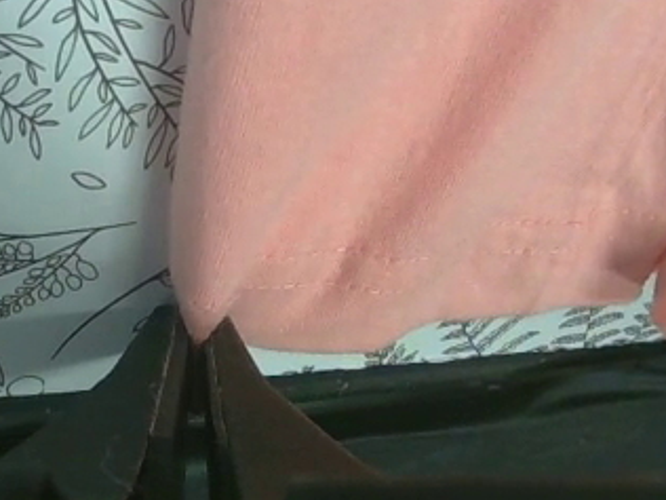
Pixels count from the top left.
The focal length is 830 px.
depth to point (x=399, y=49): 12.7 cm
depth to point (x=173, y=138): 12.5 cm
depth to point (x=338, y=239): 14.5 cm
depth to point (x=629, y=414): 26.6 cm
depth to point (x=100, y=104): 11.5 cm
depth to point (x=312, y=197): 13.6 cm
